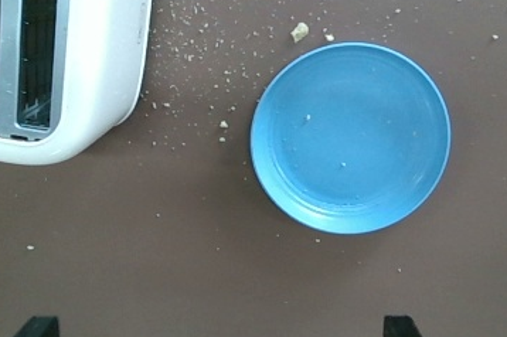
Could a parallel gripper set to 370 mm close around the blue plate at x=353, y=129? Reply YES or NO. YES
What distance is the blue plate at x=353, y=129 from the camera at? 558 mm
